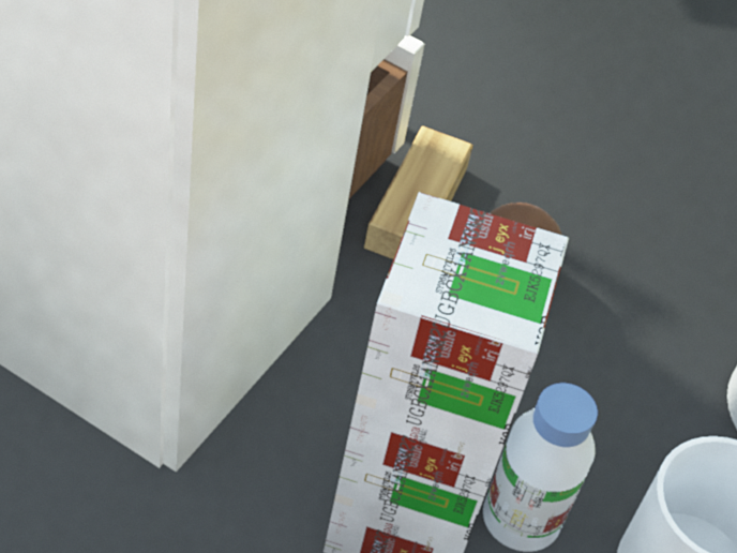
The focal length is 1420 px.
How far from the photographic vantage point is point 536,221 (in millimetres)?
858

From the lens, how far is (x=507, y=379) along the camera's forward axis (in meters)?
0.608

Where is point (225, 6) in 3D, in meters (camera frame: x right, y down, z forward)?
(-0.055, -0.104, 0.548)

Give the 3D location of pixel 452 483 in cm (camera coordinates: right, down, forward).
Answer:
(4.0, 9.9, 67.7)

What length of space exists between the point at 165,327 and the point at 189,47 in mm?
181

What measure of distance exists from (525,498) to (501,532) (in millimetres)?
41

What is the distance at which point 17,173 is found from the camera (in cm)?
66.8

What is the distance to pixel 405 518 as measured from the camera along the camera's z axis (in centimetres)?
71.2

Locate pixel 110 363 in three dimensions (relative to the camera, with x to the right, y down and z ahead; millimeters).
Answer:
(-134, 45, 736)

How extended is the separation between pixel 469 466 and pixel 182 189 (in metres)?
0.187

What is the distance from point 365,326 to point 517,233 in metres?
0.247

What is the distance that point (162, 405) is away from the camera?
28.96 inches

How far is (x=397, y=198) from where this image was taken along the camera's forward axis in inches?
35.32

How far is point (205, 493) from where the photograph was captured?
0.774 meters

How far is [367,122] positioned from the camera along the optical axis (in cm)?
85.9

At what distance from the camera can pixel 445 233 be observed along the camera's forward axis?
0.624 metres

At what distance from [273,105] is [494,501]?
10.24 inches

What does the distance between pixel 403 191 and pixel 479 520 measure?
0.739 feet
